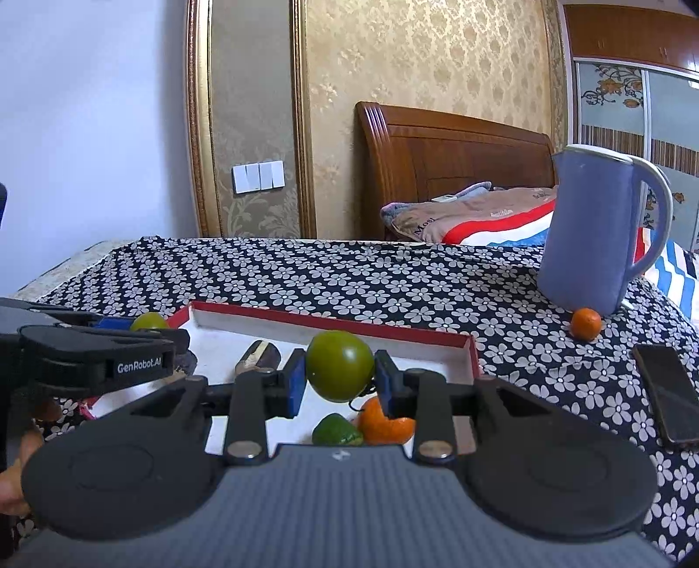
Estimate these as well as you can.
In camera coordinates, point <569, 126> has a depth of 2206 millimeters.
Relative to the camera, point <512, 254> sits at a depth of 570 millimeters.
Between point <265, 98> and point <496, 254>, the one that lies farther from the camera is point <265, 98>.
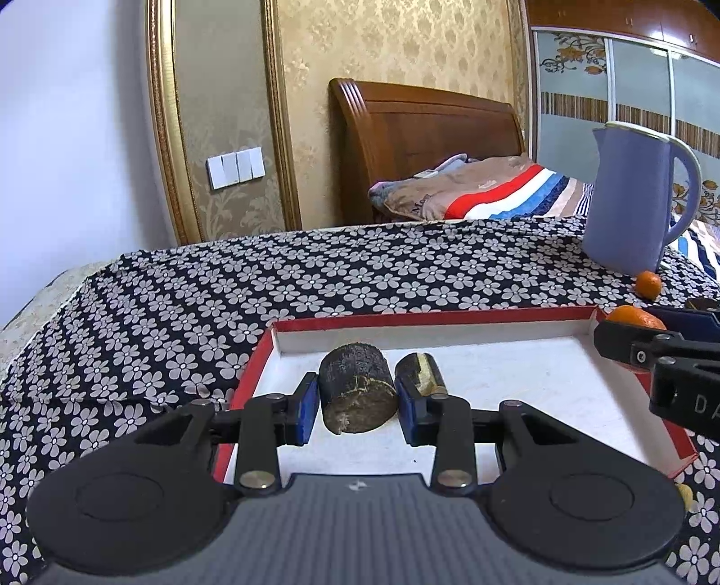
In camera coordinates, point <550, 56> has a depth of 2361 millimeters.
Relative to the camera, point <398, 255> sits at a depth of 476 millimeters.
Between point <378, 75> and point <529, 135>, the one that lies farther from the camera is point <529, 135>.
